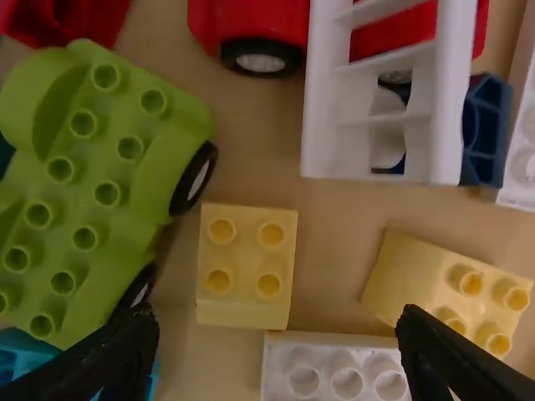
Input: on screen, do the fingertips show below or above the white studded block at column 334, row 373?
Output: above
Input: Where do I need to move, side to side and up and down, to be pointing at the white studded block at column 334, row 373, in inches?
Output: right 0.8 and down 1.4
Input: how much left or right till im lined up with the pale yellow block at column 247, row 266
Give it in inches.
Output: left 0.4
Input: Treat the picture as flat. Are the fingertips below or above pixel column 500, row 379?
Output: above
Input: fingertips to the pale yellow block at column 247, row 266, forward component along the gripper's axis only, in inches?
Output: 0.7
